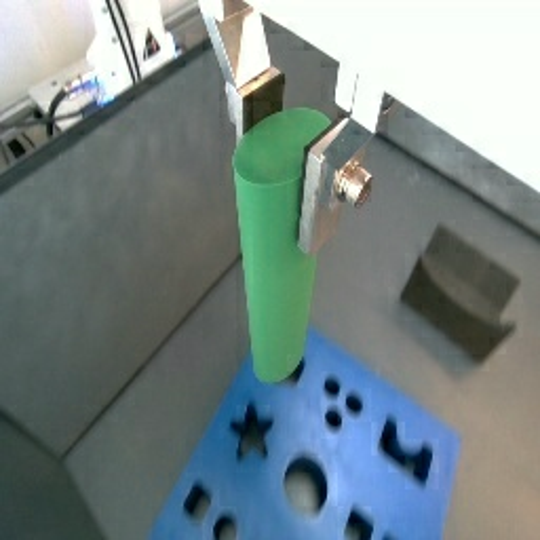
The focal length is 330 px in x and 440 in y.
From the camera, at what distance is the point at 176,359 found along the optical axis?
43.3 centimetres

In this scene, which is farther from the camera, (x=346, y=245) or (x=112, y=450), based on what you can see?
(x=346, y=245)

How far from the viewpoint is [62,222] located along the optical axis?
36.9 centimetres

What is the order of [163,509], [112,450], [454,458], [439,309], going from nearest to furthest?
[163,509] → [454,458] → [112,450] → [439,309]

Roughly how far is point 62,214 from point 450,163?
599 millimetres

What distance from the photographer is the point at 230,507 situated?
1.028ft

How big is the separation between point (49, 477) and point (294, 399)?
0.263 metres

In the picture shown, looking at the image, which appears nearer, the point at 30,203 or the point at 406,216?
the point at 30,203

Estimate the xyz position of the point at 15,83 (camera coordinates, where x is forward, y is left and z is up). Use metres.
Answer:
(0.738, 0.559, 0.320)

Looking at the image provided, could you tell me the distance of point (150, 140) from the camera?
42.3 centimetres

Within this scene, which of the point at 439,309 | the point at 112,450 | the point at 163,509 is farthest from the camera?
the point at 439,309

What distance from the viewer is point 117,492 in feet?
1.189

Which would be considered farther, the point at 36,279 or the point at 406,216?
the point at 406,216

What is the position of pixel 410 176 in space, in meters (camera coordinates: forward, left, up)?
(0.594, -0.265, 0.130)

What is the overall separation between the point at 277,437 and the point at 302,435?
0.087 ft

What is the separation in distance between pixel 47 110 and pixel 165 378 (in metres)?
0.524

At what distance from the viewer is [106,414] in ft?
1.315

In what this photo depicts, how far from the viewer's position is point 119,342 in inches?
15.98

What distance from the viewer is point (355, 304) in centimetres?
47.3

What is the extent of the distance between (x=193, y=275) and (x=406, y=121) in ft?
1.465

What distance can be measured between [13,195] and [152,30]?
333mm

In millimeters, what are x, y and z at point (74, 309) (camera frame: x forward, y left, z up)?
(377, 217, -32)

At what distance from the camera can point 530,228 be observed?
52.7 centimetres
